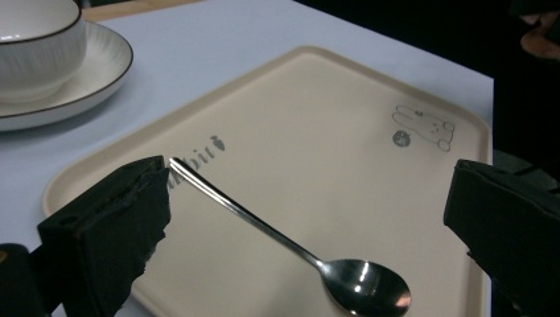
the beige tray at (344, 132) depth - 29.6 centimetres.
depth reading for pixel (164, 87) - 29.7 centimetres.
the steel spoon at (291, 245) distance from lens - 19.1 centimetres.
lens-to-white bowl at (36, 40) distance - 18.8 centimetres.
